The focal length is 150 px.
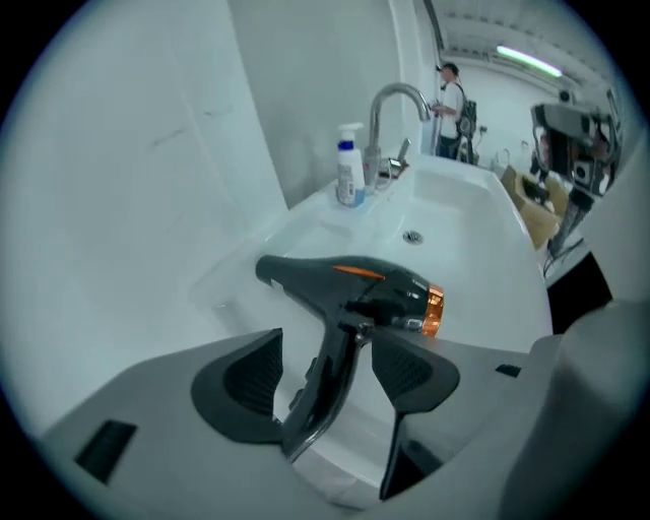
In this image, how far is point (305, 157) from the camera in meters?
0.444

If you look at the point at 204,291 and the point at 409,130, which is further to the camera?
the point at 409,130

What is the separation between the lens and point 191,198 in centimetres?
15.5

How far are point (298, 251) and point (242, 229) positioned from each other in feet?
0.353

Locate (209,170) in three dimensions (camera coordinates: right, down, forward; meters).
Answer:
(-0.152, -0.116, 0.158)

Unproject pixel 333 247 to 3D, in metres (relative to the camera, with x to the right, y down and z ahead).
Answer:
(0.017, -0.020, 0.289)

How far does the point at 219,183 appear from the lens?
0.582 ft

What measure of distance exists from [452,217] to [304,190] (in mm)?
561

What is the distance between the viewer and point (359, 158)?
10.41 inches

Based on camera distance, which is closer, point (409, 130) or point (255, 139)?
point (255, 139)

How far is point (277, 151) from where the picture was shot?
0.363 meters

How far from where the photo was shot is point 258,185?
227mm

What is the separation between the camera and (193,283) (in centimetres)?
19.3

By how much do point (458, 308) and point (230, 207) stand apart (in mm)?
480

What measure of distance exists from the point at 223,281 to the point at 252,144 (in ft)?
0.697

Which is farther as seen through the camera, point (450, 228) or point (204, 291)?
point (450, 228)

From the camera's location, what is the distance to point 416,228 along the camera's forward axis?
460mm

